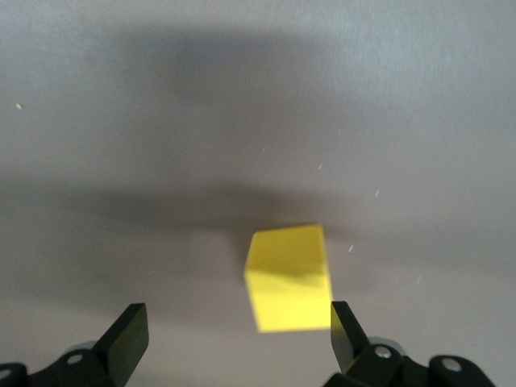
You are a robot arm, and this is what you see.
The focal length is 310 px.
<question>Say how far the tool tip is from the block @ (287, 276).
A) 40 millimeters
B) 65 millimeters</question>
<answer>A)</answer>
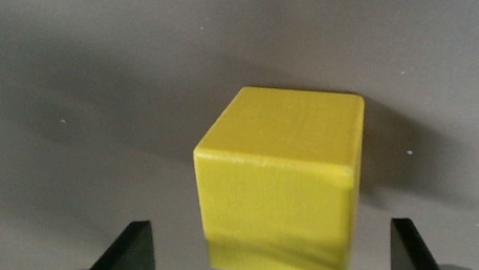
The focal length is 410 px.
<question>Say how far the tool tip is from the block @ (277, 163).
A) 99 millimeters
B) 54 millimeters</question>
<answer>B)</answer>
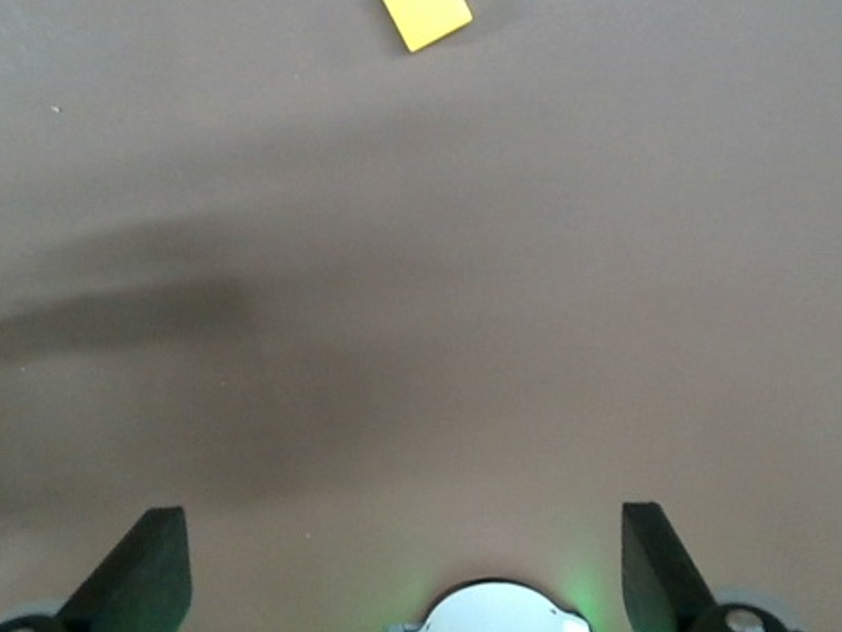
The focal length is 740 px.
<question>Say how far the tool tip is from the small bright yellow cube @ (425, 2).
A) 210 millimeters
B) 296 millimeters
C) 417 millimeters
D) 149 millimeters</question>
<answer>C)</answer>
